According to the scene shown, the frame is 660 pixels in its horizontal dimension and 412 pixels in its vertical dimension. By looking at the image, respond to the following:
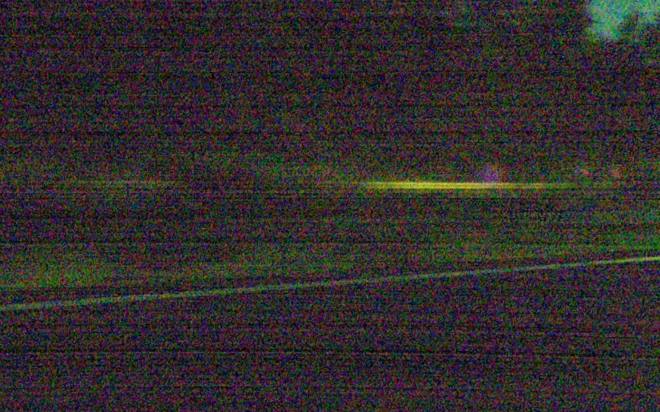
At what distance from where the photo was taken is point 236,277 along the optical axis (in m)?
10.4

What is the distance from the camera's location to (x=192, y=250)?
11.1 meters

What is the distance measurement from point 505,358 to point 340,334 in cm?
142

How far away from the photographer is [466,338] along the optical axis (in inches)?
289

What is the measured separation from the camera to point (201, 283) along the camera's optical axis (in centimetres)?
982

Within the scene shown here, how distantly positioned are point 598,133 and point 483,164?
14548mm

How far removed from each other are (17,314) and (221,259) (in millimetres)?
3943

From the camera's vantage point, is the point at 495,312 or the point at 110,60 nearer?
the point at 495,312

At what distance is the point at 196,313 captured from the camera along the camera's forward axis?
7873 mm

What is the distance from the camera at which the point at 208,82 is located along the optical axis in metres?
38.6

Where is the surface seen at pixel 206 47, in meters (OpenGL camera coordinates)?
(-6.71, 8.25, -41.85)

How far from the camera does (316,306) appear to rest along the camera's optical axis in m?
8.48

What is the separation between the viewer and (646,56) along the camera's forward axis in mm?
70420

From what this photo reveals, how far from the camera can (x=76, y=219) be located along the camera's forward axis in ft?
35.1

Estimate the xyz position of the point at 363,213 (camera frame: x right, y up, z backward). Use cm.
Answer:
(57, -13, -1440)

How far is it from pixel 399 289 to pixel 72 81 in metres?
27.1

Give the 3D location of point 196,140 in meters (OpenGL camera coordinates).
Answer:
(-6.58, 3.04, -37.93)

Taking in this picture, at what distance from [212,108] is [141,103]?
391 centimetres

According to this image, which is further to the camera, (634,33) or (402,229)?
(634,33)

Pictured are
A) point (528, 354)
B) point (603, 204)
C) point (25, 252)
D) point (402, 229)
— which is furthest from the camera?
point (603, 204)

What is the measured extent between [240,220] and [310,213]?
69.9 inches

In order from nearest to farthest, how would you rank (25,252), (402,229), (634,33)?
1. (25,252)
2. (402,229)
3. (634,33)

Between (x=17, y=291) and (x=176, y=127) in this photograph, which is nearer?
(x=17, y=291)
